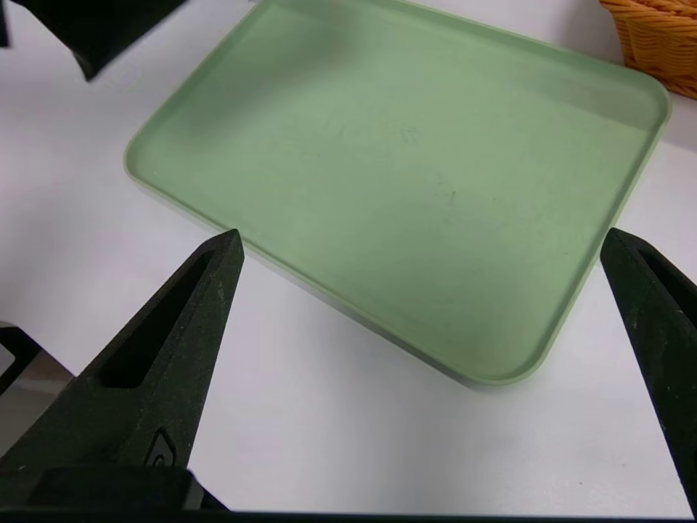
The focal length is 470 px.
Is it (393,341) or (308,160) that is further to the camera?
(308,160)

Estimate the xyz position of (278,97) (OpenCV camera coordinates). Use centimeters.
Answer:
(-6.2, -14.6, 42.5)

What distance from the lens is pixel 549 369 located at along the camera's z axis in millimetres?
283

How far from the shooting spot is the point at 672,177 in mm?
317

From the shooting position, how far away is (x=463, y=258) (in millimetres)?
325

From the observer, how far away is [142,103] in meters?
0.46

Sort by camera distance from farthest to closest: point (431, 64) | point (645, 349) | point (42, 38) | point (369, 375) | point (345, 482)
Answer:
point (42, 38)
point (431, 64)
point (369, 375)
point (345, 482)
point (645, 349)

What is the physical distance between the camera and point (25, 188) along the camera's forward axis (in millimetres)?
449

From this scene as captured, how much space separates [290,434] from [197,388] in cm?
22.9

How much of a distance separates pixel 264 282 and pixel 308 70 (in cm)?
20.6

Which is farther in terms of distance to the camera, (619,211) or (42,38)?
(42,38)

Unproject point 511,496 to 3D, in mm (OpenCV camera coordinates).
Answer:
(93, 134, 260)

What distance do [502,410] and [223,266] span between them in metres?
0.23

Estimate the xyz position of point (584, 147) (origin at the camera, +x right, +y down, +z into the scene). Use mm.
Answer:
(176, -85, 340)

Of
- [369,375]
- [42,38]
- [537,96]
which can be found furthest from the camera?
[42,38]

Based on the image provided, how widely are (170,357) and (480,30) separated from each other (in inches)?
16.35

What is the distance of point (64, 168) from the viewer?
44.9cm

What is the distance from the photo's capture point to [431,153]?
366 millimetres

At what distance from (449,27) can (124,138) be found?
1.032ft

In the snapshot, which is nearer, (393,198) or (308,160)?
(393,198)

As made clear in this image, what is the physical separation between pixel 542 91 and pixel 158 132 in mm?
336

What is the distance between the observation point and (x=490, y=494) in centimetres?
26.4

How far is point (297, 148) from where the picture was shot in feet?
1.30
